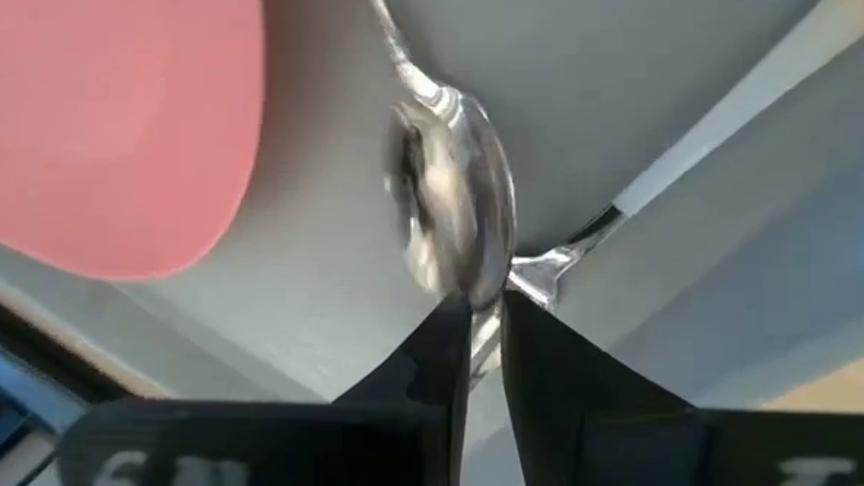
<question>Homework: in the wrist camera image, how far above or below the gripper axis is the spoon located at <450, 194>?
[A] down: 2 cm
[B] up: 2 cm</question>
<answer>B</answer>
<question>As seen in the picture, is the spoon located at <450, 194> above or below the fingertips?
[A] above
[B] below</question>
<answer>A</answer>
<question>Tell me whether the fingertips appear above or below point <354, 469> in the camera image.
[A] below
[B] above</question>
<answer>B</answer>
